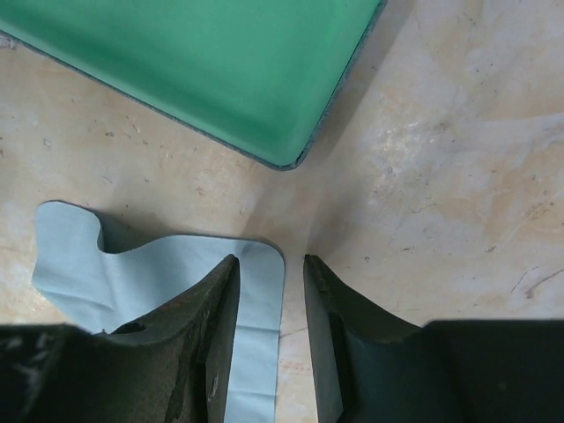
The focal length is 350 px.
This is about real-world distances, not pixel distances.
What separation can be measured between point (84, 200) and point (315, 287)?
111 mm

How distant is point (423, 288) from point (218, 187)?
0.328 feet

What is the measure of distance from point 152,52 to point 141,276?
0.090 meters

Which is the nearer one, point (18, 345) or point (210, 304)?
point (18, 345)

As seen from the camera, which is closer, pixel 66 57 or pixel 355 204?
pixel 66 57

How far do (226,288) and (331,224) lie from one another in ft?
0.180

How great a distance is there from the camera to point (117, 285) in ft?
0.501

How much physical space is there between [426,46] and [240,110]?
67 mm

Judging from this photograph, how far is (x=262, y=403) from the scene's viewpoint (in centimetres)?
19.4

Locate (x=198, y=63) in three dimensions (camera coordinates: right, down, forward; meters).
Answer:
(-0.029, -0.053, 0.121)

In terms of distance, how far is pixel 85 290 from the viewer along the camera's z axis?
171 mm

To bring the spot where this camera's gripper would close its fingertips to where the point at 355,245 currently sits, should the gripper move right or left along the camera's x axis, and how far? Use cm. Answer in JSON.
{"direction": "right", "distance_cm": 3.5}

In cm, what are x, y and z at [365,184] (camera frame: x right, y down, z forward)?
(3.3, -1.2, 13.5)

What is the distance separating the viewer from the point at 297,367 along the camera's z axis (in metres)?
0.181

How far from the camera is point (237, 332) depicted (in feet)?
0.571

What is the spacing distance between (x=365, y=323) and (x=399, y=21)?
96mm

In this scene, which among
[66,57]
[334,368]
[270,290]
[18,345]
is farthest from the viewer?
[270,290]

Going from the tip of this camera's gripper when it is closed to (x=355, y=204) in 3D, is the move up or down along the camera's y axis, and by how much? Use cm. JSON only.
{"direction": "up", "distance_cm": 2.4}

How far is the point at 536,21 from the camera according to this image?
10.8cm

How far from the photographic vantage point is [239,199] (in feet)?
0.470

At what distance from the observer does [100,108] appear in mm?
133

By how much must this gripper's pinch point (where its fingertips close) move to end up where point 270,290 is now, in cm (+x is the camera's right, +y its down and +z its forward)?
(-0.2, 1.5, 1.2)

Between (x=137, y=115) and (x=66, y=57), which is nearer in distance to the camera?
(x=66, y=57)

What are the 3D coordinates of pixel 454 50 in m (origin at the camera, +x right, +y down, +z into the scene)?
(0.057, -0.054, 0.113)

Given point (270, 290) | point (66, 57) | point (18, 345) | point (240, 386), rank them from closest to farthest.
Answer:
point (18, 345), point (66, 57), point (270, 290), point (240, 386)

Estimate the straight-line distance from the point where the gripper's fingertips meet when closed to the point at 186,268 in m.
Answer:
0.042

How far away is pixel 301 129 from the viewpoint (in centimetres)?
11.7
